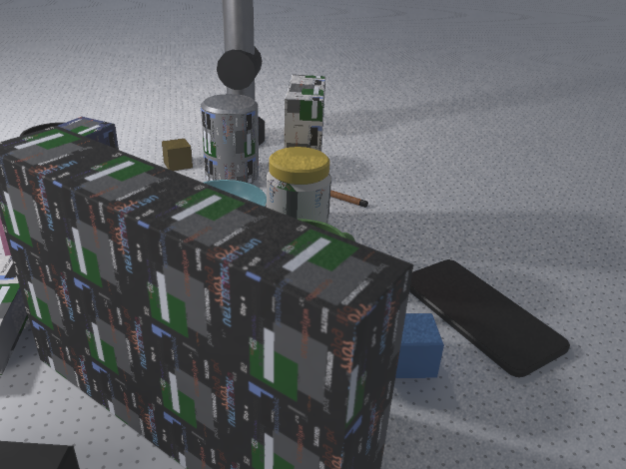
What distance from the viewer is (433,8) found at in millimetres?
2166

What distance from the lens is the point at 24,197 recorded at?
34.8cm

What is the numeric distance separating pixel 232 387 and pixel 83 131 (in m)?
0.274

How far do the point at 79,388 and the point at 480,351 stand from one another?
0.336 metres

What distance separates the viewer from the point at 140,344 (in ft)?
1.113

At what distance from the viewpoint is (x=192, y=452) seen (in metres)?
0.359

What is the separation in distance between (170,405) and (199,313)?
98 mm

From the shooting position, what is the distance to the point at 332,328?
0.758ft

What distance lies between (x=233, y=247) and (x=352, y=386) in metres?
0.086

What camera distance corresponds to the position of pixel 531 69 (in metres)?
1.370

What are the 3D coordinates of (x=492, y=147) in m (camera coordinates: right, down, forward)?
(0.301, -0.146, 0.902)

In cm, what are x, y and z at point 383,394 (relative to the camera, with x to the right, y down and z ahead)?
(3.8, 8.5, 29.2)

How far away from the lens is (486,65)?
1.386 m

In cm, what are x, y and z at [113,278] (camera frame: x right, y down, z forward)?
(-11.8, 2.6, 32.4)

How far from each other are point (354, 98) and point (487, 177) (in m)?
0.396

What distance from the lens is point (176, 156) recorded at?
2.500ft

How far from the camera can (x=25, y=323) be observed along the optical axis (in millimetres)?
490

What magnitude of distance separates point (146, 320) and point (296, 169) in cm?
21.7
